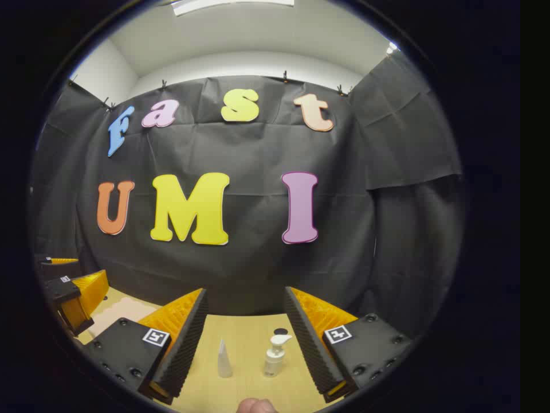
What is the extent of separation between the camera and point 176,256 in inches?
27.13

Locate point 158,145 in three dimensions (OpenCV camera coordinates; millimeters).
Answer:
(-534, -351, 731)

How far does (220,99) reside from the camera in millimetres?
788

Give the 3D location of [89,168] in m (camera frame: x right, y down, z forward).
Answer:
(-1.068, -0.305, 0.679)

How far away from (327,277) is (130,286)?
0.991 metres

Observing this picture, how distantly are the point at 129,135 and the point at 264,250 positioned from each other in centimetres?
99.9

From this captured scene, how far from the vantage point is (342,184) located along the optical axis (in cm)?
87.2

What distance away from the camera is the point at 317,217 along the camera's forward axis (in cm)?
80.3

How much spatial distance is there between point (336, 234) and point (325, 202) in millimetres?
174

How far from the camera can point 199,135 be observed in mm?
765

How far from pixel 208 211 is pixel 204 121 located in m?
0.497

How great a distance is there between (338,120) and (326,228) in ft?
2.154

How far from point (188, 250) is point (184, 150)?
50.6cm

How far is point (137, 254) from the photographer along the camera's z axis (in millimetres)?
678

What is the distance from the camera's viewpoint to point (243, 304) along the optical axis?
2.407ft

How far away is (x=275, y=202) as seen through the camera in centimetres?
76.2

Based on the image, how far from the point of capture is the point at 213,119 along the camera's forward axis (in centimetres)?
77.8

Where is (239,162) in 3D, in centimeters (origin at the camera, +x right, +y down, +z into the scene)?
(-14.2, -21.3, 76.6)
